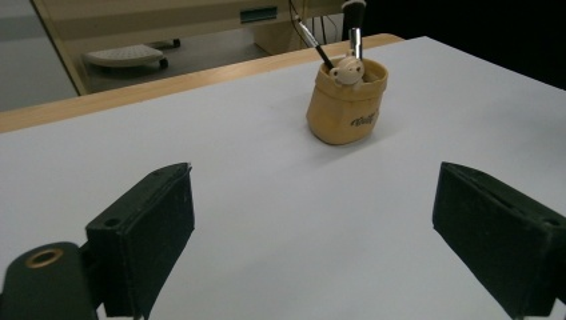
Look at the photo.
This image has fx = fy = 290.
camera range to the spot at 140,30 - 128.0 centimeters
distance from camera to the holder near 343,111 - 30.7 centimeters
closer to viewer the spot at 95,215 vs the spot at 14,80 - The spot at 95,215
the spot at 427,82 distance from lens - 47.0 centimeters
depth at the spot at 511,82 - 48.0 centimeters
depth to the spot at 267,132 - 35.4 centimeters
